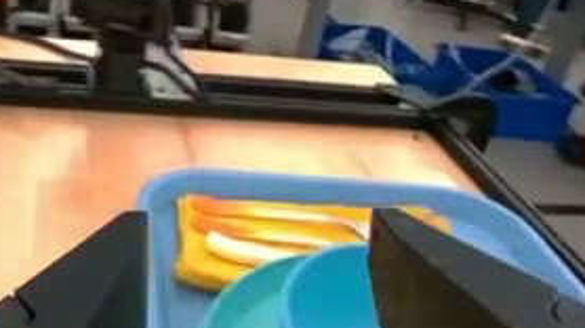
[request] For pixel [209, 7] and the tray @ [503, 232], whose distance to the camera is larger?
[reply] Pixel [209, 7] is the farther one.
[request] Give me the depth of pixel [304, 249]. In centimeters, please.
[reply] It's roughly 55.6 centimeters from the lens.
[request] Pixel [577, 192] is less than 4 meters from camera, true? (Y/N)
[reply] Y
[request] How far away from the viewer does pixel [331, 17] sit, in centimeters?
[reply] Approximately 358.6 centimeters.
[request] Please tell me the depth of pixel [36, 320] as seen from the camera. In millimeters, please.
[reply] Estimated at 66 millimeters.
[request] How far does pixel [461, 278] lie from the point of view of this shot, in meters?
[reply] Pixel [461, 278] sits about 0.083 meters away.
